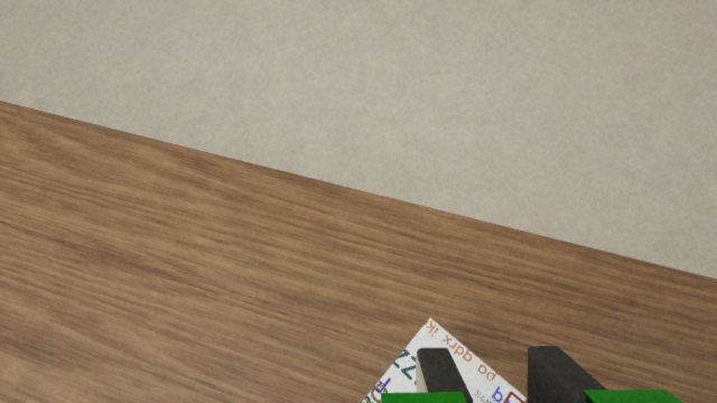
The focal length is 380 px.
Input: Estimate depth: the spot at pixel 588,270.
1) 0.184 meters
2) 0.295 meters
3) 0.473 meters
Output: 2
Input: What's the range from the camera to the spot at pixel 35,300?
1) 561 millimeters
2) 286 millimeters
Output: 2
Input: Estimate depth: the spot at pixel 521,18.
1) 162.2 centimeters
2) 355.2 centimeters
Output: 1
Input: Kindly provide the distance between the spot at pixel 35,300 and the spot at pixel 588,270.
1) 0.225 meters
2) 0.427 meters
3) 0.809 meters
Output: 2
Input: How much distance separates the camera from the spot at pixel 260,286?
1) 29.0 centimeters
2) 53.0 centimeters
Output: 1
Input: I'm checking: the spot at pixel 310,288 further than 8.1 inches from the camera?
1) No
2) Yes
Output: 2
